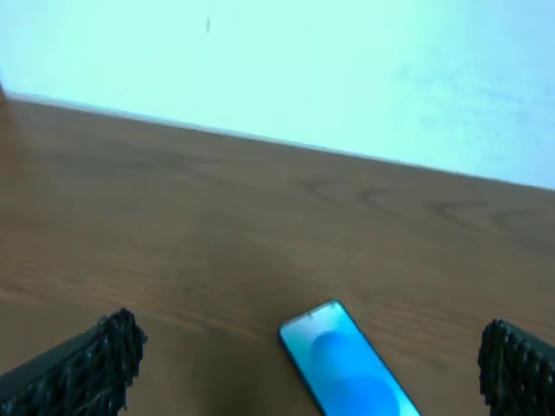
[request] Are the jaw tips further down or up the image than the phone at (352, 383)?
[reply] up
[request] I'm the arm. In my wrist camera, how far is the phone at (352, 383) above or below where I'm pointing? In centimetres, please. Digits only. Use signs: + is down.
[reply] 21.6
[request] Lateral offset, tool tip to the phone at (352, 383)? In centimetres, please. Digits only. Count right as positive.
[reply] 3.8
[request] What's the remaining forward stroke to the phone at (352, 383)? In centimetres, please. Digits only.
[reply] 16.2
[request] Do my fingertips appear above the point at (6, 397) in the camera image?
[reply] yes
